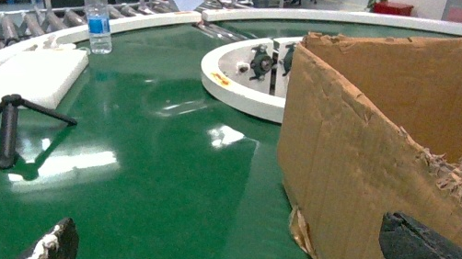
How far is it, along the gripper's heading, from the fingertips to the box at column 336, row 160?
184 mm.
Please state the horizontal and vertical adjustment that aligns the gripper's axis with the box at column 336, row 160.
106 mm right; 98 mm down.
